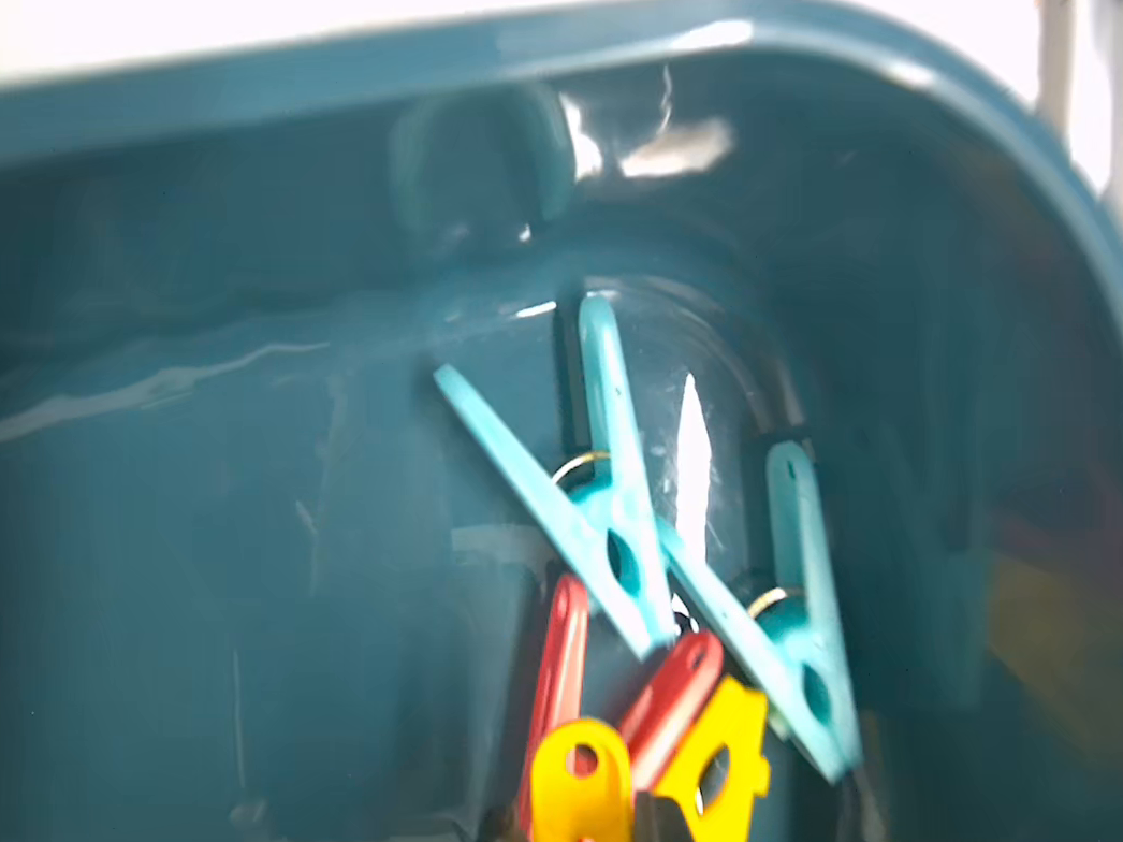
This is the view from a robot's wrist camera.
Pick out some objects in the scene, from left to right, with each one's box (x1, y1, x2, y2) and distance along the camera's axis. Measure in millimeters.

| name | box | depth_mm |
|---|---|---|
| teal clothespin | [435, 294, 676, 658] | 122 |
| red clothespin | [517, 574, 589, 833] | 123 |
| red clothespin | [616, 630, 724, 792] | 123 |
| teal clothespin | [659, 441, 862, 783] | 127 |

